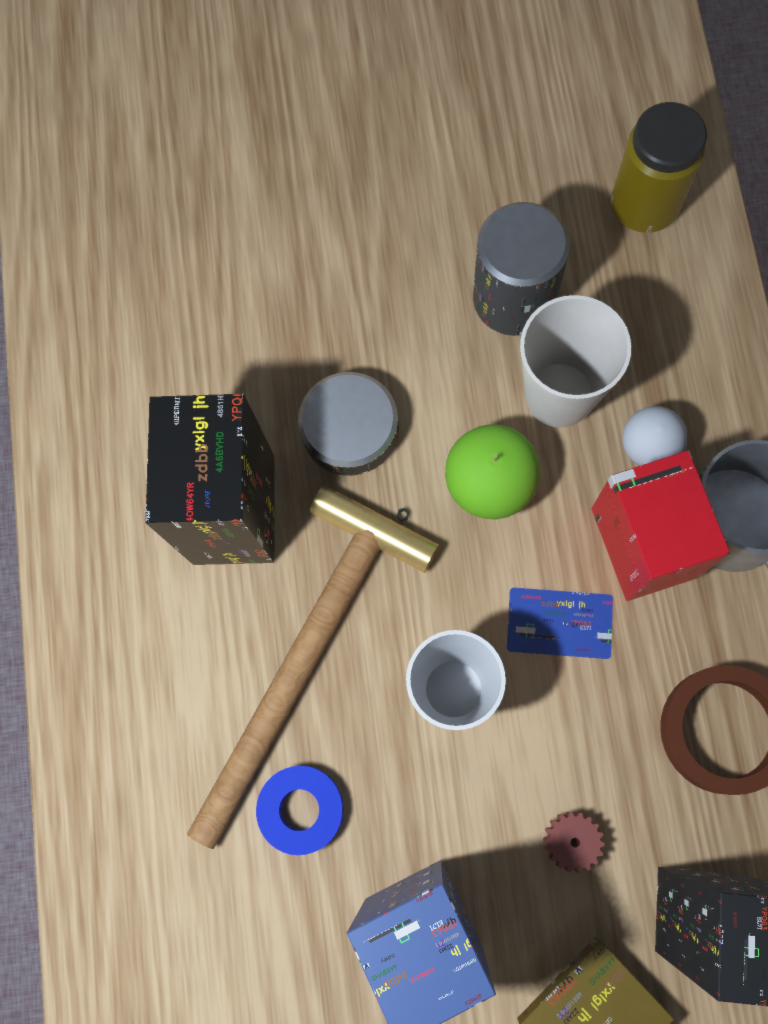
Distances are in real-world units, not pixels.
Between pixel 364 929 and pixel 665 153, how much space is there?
24.84 inches

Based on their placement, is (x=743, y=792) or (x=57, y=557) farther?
(x=57, y=557)

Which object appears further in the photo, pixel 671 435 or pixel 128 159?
pixel 128 159

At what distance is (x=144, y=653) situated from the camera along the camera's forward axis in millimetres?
932

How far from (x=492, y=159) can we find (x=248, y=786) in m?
0.602

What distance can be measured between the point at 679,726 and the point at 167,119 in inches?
28.30

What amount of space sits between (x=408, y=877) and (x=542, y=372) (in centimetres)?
43.8

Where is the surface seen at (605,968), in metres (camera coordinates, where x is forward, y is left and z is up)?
(0.834, -0.167, -0.344)

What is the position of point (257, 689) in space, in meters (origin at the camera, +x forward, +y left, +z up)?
(0.921, 0.105, -0.148)

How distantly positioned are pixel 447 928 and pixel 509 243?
51.7 centimetres

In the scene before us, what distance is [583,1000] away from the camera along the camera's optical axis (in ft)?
2.721

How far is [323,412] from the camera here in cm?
93.8

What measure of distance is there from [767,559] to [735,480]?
87 mm

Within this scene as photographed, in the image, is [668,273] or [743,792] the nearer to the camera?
[743,792]

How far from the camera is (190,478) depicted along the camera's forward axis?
0.795 m

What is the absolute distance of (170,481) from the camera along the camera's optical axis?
2.608ft

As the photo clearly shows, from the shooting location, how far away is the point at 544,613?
0.924m

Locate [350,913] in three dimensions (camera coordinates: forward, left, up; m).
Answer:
(0.877, 0.027, -0.318)

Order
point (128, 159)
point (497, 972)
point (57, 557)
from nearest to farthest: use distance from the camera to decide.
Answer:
point (497, 972)
point (57, 557)
point (128, 159)

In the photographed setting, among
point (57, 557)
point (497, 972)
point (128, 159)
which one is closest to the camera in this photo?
point (497, 972)

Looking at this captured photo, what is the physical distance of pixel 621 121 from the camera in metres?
1.028

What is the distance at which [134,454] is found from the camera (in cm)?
97.3

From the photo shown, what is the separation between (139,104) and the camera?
105.4 cm
